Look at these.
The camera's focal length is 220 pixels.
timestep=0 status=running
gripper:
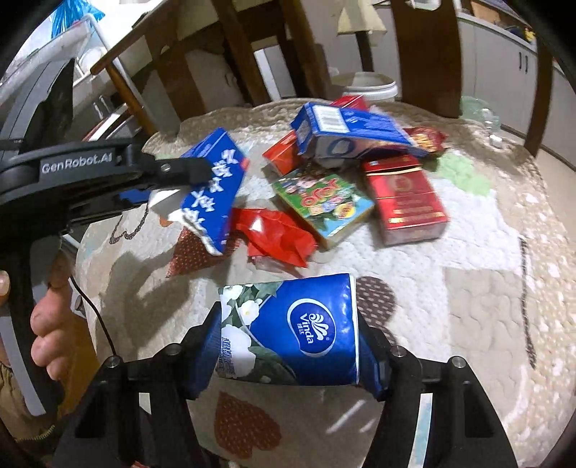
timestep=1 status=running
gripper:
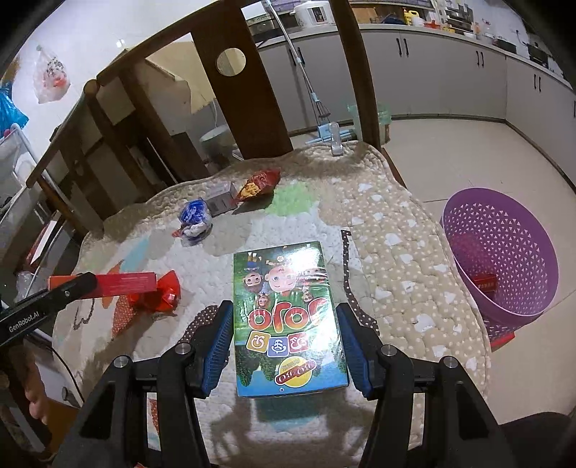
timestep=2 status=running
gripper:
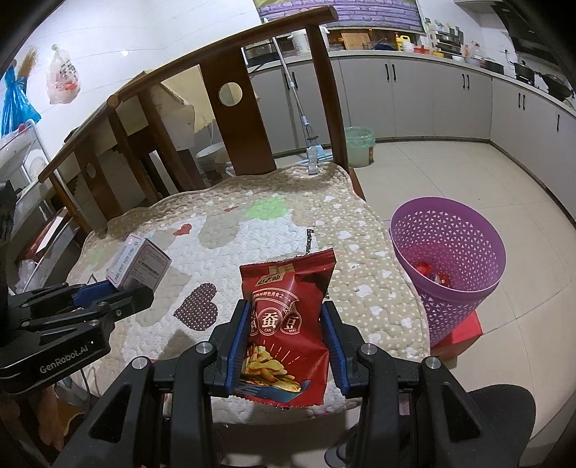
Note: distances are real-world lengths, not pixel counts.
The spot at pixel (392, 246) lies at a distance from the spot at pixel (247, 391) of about 9.4 in.
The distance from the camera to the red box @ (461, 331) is 14.3 in.
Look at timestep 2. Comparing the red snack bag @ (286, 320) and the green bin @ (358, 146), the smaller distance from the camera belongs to the red snack bag.
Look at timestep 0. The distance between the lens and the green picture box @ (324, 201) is 7.3 in.
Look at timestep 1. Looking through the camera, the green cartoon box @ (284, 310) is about 4.4 in away.
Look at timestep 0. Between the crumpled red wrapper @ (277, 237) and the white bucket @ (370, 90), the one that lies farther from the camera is the white bucket.
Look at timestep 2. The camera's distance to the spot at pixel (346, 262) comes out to 10.5 in.
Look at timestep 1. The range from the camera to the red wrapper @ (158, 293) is 9.6 in.
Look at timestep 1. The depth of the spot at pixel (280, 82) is 45.9 in.
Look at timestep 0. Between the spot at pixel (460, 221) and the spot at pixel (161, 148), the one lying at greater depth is the spot at pixel (161, 148).
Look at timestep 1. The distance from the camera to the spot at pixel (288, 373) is 3.6 in.
